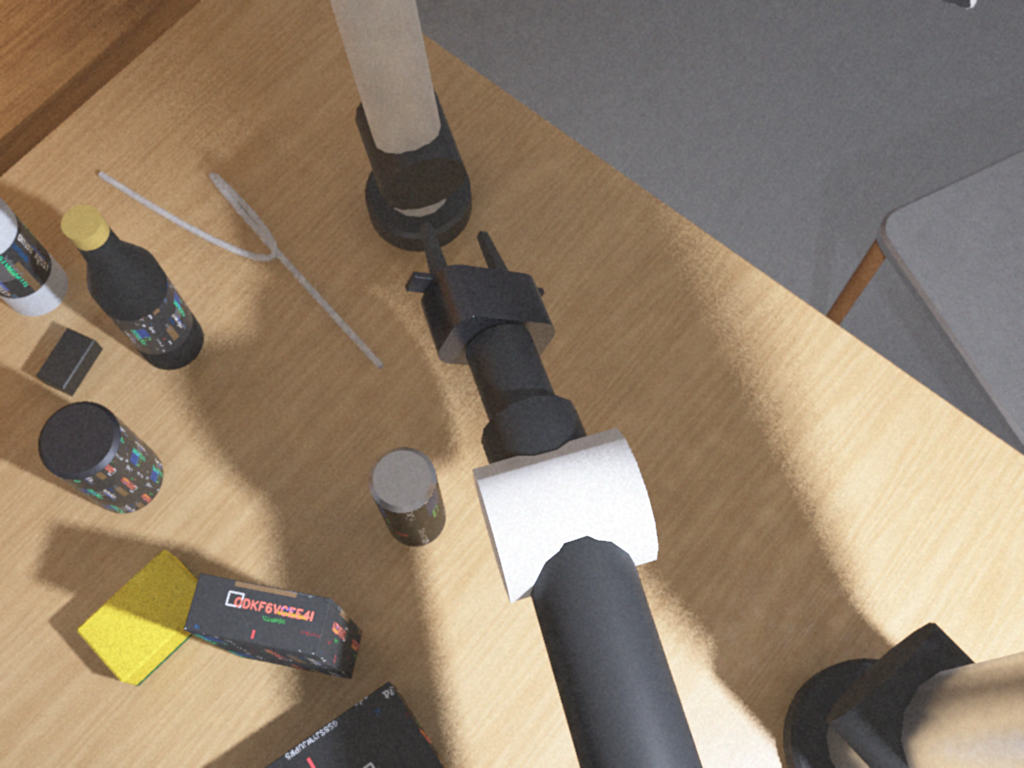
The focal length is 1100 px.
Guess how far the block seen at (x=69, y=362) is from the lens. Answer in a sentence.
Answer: The camera's distance to the block seen at (x=69, y=362) comes out to 39.5 inches.
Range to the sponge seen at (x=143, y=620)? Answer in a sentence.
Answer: The camera is separated from the sponge seen at (x=143, y=620) by 35.7 inches.
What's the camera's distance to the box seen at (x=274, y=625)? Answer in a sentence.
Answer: In camera coordinates, the box seen at (x=274, y=625) has a depth of 30.4 inches.
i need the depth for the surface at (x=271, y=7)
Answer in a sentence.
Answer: The z-distance from the camera to the surface at (x=271, y=7) is 46.1 inches.
